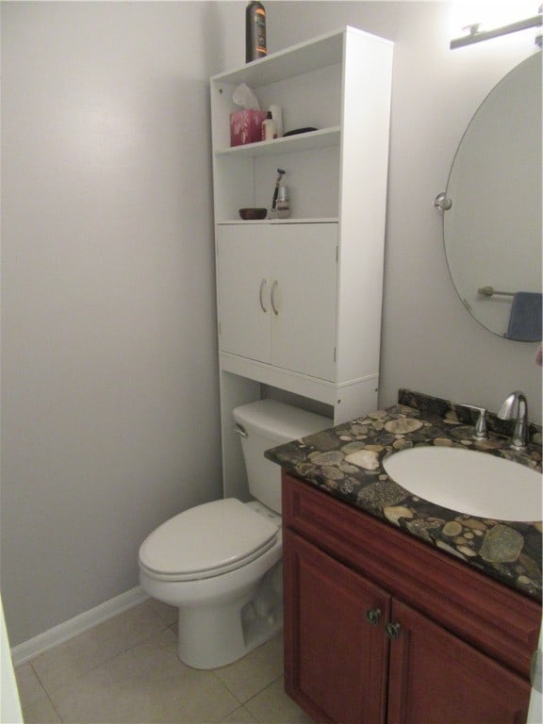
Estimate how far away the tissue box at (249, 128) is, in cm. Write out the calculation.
Edges: (247, 109), (247, 144)
Actual size: about 12.9 cm
Size in pixels = 144 - 109 = 35 px
Focal length: about 500 px
Distance = focal length * actual size / size in pixels = 500 * 12.9 / 35 = 184.3 cm
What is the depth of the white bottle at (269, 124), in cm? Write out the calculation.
Edges: (267, 111), (270, 141)
Actual size: about 10.5 cm
Size in pixels = sqrt((270 - 267)^2 + (141 - 111)^2) = 30 px
Distance = focal length * actual size / size in pixels = 500 * 10.5 / 30 = 175.0 cm
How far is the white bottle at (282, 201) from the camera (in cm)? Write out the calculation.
Edges: (283, 184), (283, 218)
Actual size: about 12.4 cm
Size in pixels = 218 - 184 = 34 px
Distance = focal length * actual size / size in pixels = 500 * 12.4 / 34 = 182.4 cm
